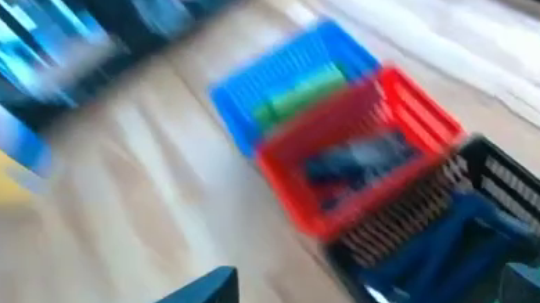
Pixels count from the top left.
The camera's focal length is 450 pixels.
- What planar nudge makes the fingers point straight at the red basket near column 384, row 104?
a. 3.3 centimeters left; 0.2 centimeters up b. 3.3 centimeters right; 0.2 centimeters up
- b. 3.3 centimeters right; 0.2 centimeters up
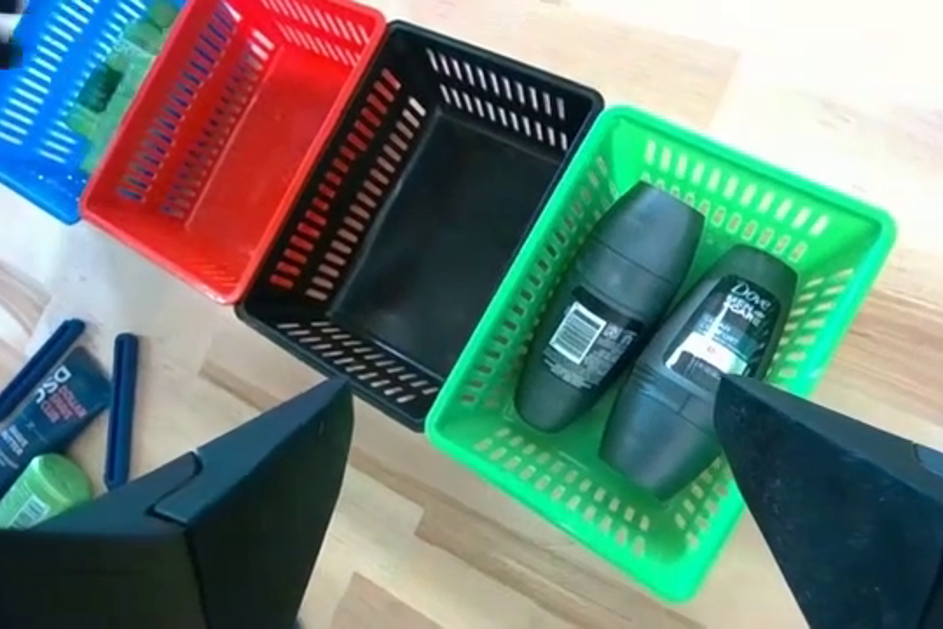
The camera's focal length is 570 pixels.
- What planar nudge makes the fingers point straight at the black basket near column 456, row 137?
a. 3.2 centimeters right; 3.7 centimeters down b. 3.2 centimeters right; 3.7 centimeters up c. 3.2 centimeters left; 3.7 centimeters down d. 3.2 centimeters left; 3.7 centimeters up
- d. 3.2 centimeters left; 3.7 centimeters up
